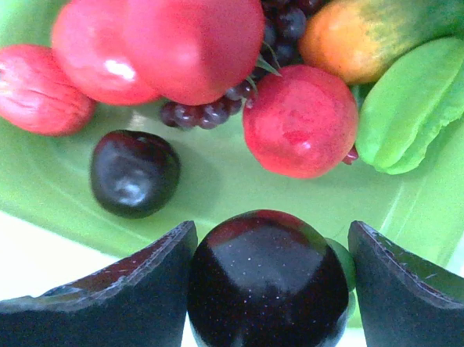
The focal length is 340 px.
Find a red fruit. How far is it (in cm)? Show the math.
Location: (300, 117)
Edges: (246, 108), (355, 135)
Span in the image = sqrt((355 - 246)**2 + (135 - 108)**2) = 112 px
Real span ~ 7.0 cm
Distance from the camera = focal length * real span / span in the image = 340 * 7.0 / 112 = 21.2 cm
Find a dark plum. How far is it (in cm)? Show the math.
Location: (134, 163)
Edges: (128, 217), (140, 131)
Span in the image = sqrt((140 - 128)**2 + (217 - 131)**2) = 87 px
Real span ~ 6.0 cm
Distance from the camera = focal length * real span / span in the image = 340 * 6.0 / 87 = 23.4 cm
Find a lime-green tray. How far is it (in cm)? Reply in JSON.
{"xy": [19, 169], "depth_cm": 25.3}
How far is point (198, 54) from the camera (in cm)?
15.8
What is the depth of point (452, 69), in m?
0.209
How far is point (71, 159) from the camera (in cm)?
28.0
